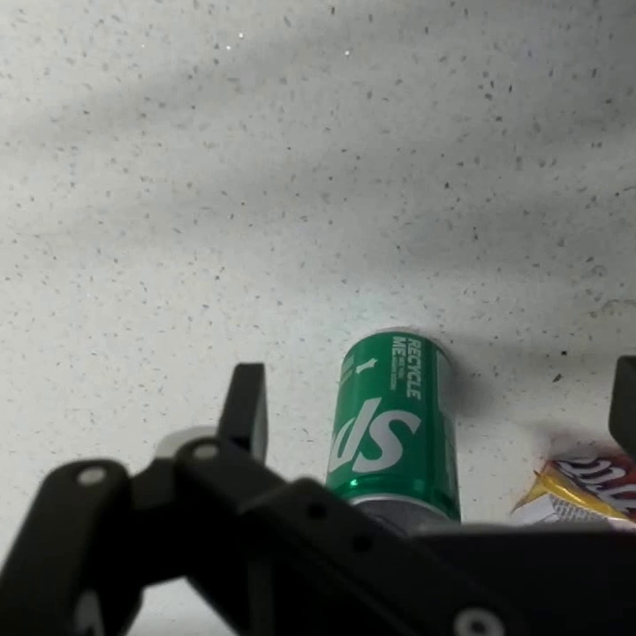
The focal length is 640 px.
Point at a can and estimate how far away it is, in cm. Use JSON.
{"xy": [392, 460], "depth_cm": 25.8}
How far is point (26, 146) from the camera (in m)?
0.290
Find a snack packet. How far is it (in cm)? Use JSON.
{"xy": [588, 488], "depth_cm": 33.4}
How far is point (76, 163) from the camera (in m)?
0.292
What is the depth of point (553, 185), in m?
0.271
